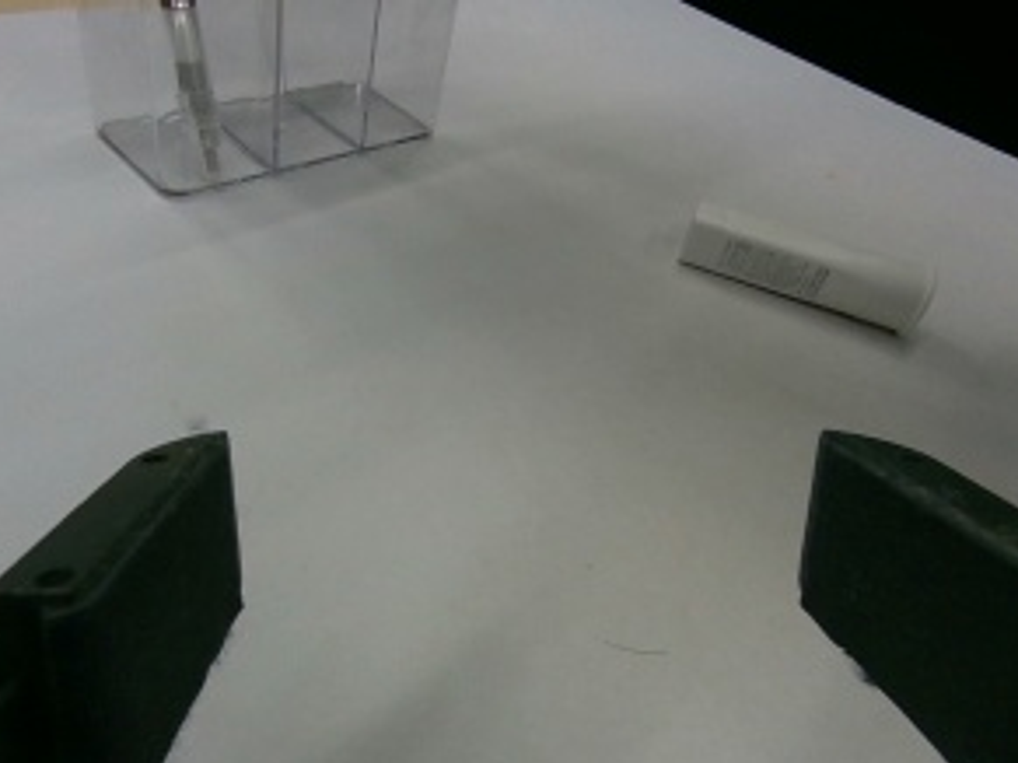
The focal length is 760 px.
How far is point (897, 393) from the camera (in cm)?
26.3
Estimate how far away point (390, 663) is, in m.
0.158
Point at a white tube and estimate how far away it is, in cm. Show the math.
Position in the image: (851, 281)
Edge pixels: (690, 234), (928, 304)
Apparent size = sqrt((928 - 690)**2 + (304 - 234)**2) = 248 px
Real size ~ 8.8 cm
Distance = focal length * real size / apparent size = 760 * 8.8 / 248 = 27.0 cm
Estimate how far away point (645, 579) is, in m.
0.186
